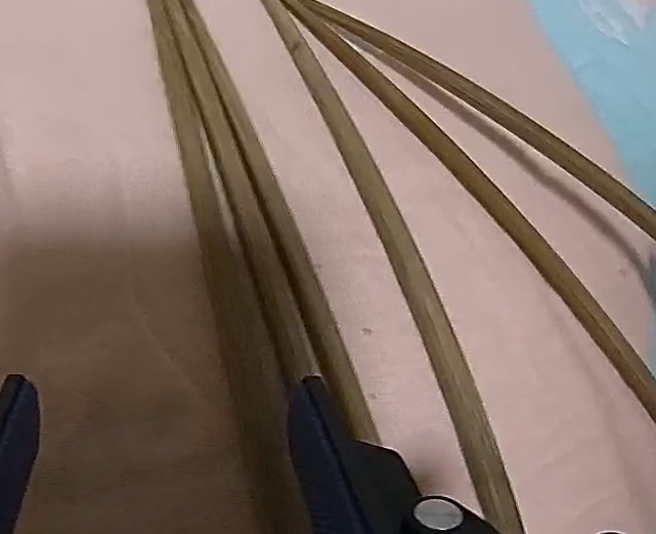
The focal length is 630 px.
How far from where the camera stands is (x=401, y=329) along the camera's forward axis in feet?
0.533

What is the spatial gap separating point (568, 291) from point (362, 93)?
9.5cm

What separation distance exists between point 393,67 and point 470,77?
34 mm

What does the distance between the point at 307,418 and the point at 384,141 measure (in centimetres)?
11.7

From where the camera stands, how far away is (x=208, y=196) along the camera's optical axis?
16.8 centimetres

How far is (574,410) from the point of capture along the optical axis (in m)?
0.164

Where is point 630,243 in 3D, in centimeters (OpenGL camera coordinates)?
(11.1, 0.7, -21.0)

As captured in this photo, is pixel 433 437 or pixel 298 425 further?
pixel 433 437

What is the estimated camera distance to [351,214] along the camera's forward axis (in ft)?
0.588

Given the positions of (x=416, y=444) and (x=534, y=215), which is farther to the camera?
(x=534, y=215)

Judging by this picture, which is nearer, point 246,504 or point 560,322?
point 246,504

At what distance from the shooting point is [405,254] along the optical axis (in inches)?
6.92

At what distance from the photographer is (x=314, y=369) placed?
0.490ft

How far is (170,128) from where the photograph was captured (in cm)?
17.9

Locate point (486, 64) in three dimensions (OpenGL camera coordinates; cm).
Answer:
(6.9, 8.1, -24.7)

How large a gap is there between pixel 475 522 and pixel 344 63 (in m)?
0.175

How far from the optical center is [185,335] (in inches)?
5.68

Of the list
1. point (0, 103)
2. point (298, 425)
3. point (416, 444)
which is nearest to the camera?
point (298, 425)

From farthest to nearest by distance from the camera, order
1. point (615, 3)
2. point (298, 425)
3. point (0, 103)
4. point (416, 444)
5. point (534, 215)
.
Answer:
point (615, 3)
point (534, 215)
point (0, 103)
point (416, 444)
point (298, 425)

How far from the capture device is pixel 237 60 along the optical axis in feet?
0.674

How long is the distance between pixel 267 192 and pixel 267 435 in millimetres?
70

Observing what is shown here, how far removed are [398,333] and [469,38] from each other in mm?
154

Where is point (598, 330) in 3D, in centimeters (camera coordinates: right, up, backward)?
(8.4, -2.0, -18.1)
